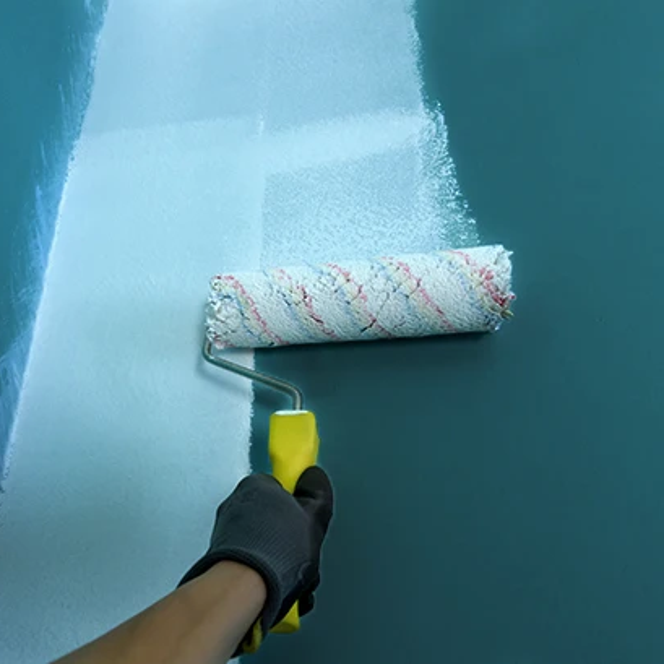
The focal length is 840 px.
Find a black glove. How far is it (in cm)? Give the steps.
Pixel: (275, 538)
Endpoints: (262, 632), (304, 471)
Apparent size = √((304 - 262)² + (632 - 471)²) = 166 px
Real size ≈ 10.5 cm
Depth = focal length × real size / apparent size = 840 × 10.5 / 166 = 53.1 cm
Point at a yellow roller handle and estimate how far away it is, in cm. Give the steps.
Pixel: (286, 469)
Endpoints: (254, 651), (296, 411)
Apparent size = √((296 - 254)² + (651 - 411)²) = 244 px
Real size ≈ 17.7 cm
Depth = focal length × real size / apparent size = 840 × 17.7 / 244 = 60.9 cm
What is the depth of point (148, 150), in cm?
83.5
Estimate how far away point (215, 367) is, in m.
0.71
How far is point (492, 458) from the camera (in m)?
0.63
